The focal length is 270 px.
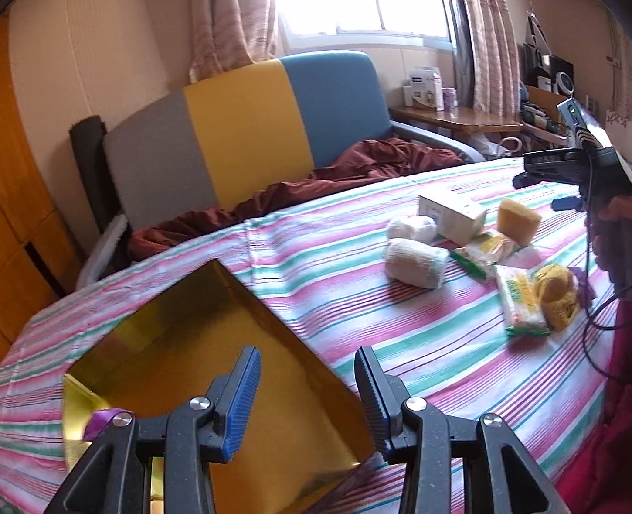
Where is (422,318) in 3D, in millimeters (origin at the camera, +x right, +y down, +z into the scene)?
(111, 62, 256)

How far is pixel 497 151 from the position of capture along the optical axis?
95.2 cm

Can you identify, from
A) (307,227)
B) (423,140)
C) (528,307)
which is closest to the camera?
(528,307)

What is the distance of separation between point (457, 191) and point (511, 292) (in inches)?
11.71

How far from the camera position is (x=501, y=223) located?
1.068ft

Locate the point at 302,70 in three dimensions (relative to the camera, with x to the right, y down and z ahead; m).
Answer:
(-0.045, -0.718, 0.842)

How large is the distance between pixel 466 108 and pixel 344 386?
5.631 ft

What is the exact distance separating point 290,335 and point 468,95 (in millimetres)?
1851

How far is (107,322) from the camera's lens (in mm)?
341

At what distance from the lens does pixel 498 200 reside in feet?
1.407

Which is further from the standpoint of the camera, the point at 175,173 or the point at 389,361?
the point at 175,173

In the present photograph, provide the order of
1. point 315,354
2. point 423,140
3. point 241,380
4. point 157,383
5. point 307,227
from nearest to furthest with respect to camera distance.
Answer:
point 241,380 → point 315,354 → point 157,383 → point 307,227 → point 423,140

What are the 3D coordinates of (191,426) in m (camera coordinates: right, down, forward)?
(-0.034, 0.045, 0.056)

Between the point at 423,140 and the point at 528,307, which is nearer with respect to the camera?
the point at 528,307

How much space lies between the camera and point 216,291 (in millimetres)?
328

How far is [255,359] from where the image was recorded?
101 mm

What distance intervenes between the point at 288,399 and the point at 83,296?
53.7cm

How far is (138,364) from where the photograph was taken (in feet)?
0.873

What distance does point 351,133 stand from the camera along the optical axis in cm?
96.8

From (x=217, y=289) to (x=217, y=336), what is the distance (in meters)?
0.068

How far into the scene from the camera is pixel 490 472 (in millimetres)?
39

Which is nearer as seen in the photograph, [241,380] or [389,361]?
[241,380]

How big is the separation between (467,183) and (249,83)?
801 mm
